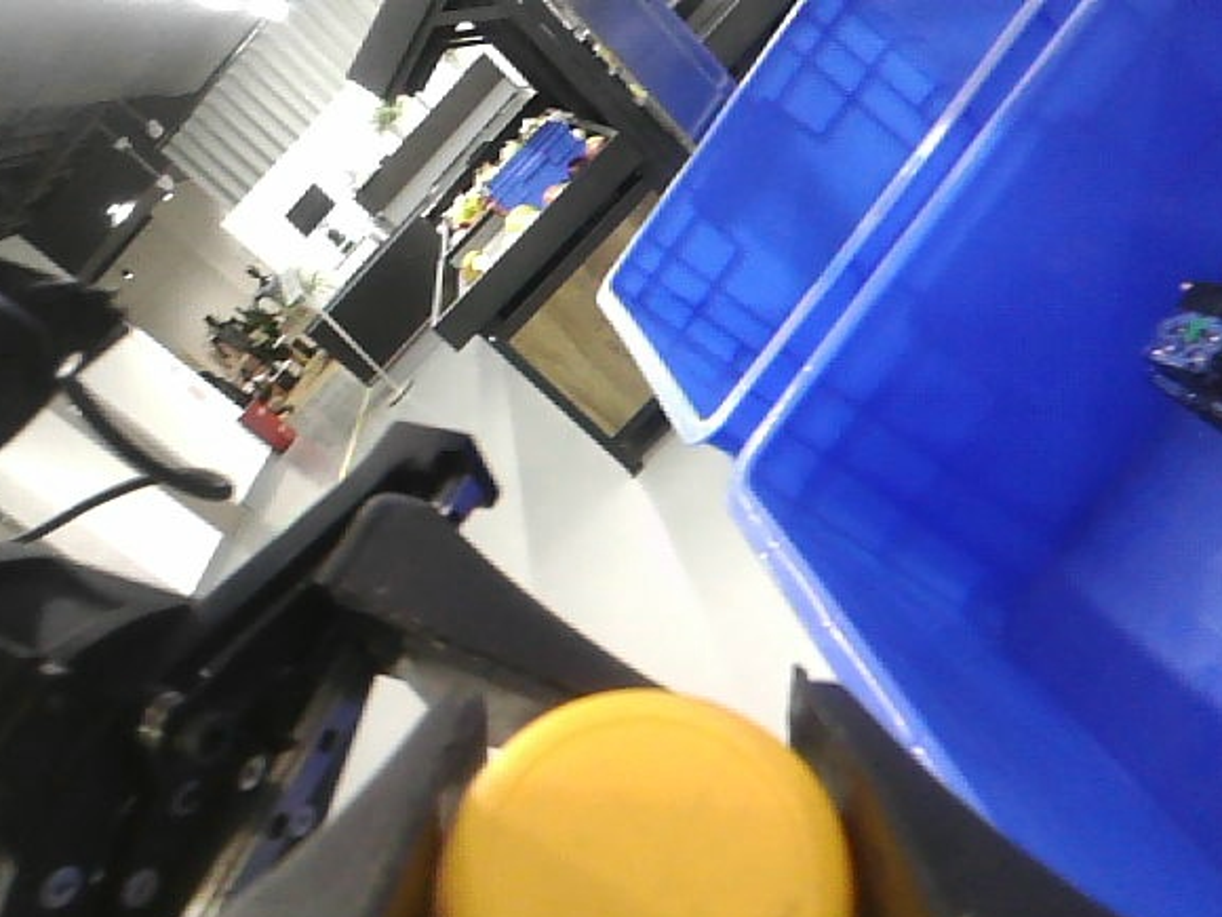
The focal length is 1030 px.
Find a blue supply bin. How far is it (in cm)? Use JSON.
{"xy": [1039, 568], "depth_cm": 50.9}
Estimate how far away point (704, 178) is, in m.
0.90
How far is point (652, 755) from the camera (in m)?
0.10
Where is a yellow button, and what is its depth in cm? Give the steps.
Location: (647, 859)
Opposite edges: (445, 850), (845, 850)
Apparent size = 845 - 445 = 400 px
True size ≈ 3.4 cm
Distance = focal length × true size / apparent size = 1030 × 3.4 / 400 = 8.8 cm
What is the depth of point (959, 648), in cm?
45.0
